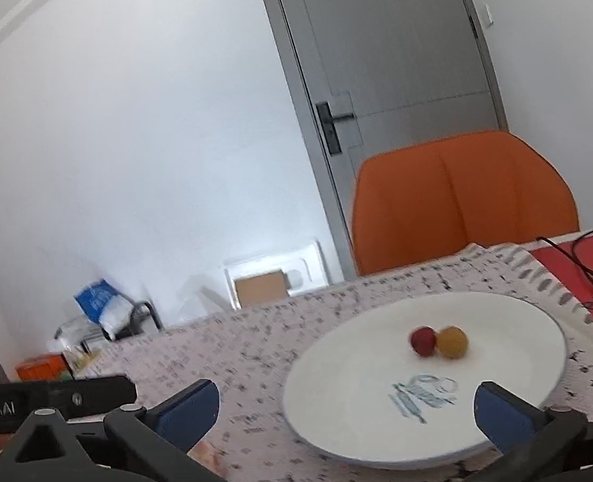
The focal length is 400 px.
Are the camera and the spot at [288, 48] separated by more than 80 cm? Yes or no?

Yes.

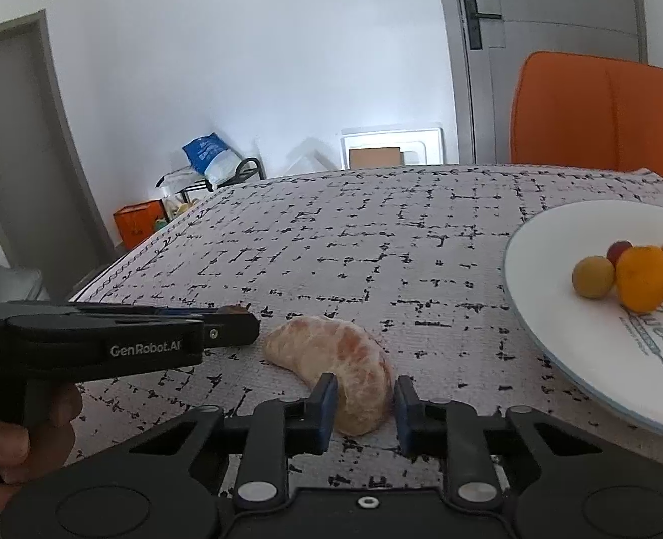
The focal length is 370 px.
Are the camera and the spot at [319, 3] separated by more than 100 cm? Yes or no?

Yes.

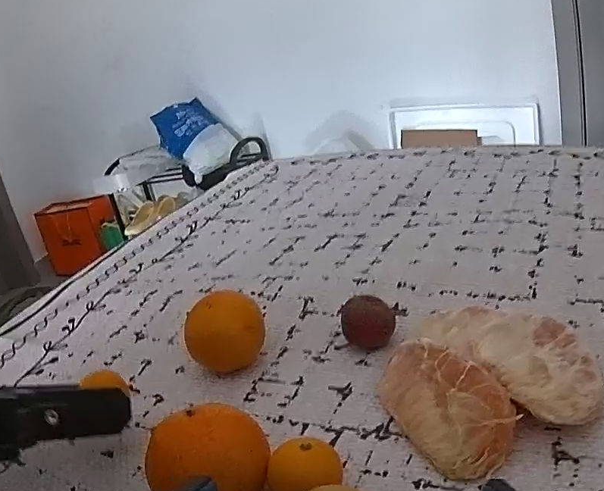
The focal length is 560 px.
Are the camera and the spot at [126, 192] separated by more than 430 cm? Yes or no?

No.

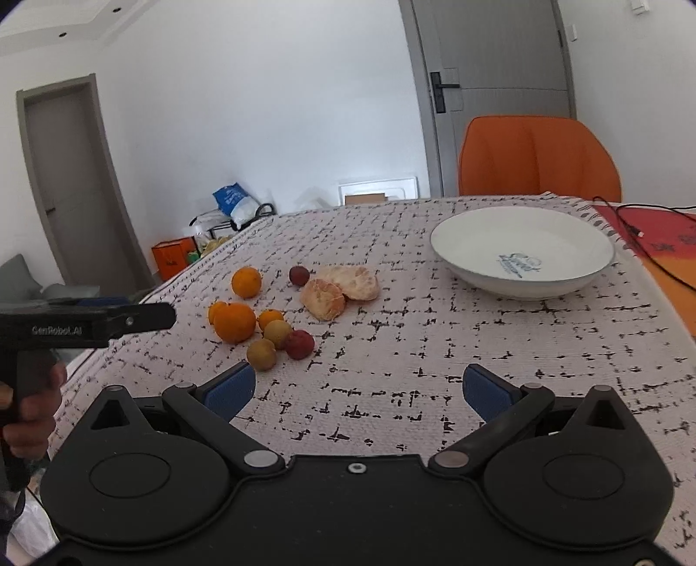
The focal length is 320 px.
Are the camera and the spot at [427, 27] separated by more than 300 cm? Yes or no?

No.

